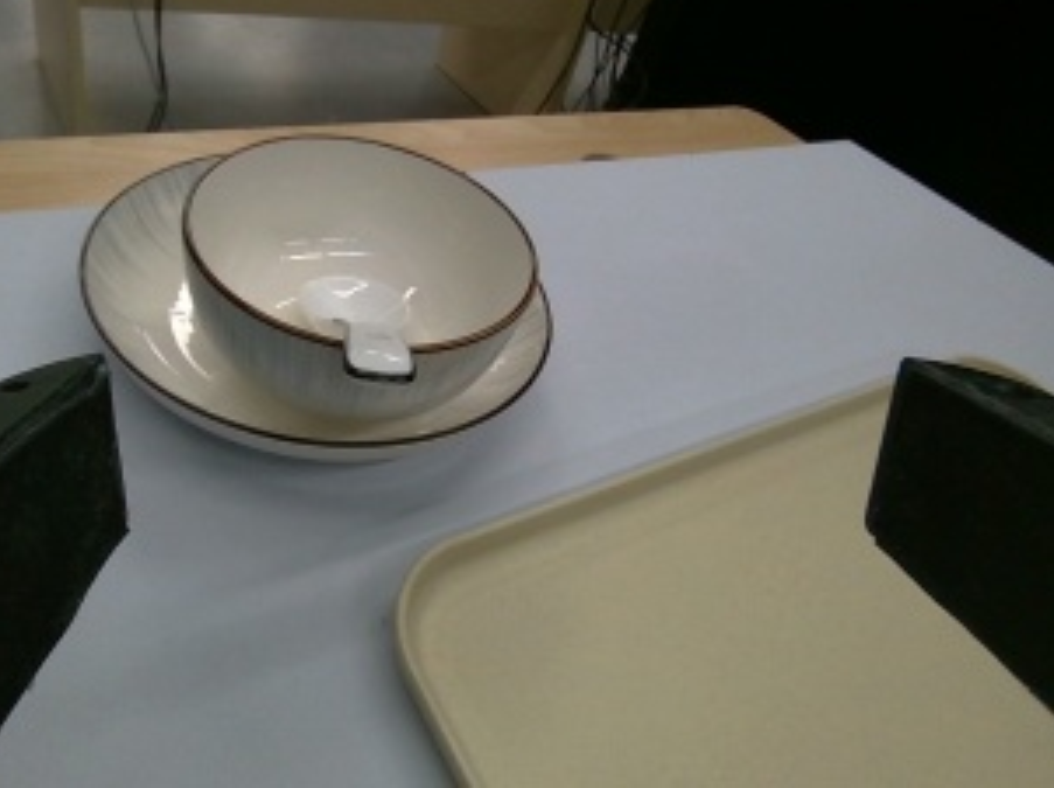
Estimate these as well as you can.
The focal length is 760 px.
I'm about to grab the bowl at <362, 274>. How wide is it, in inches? About 4.3 inches, judging by the image.
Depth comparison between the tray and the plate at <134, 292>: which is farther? Looks like the plate.
